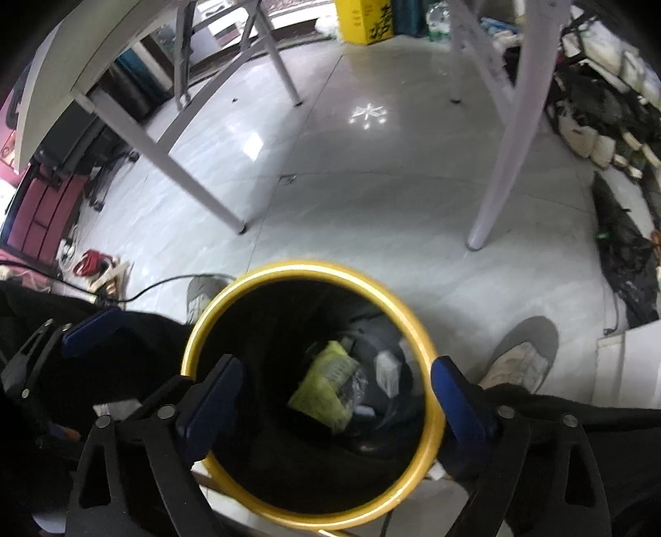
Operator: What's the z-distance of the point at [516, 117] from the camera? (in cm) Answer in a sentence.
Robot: The point at [516, 117] sits about 15.1 cm away.
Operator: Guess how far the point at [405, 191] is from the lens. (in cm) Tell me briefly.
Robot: Close to 47.8 cm.
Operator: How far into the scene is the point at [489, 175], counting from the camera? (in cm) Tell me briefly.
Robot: Approximately 44.2 cm.
